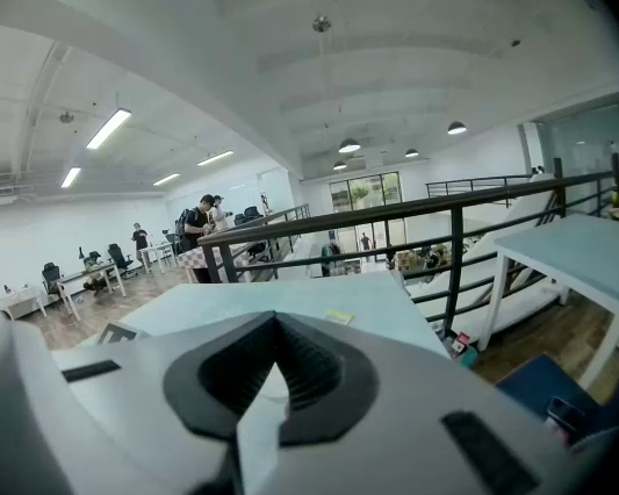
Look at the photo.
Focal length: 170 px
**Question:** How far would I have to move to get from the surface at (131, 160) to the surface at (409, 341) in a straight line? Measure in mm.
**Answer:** ~6086 millimeters

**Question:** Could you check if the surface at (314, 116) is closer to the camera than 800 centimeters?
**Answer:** yes

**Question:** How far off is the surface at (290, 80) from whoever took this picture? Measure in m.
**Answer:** ~2.428 meters

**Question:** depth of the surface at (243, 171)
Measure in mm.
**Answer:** ~4626 millimeters

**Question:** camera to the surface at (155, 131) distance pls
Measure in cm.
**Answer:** ~240.8 centimeters

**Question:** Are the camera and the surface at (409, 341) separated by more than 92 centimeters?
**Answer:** no

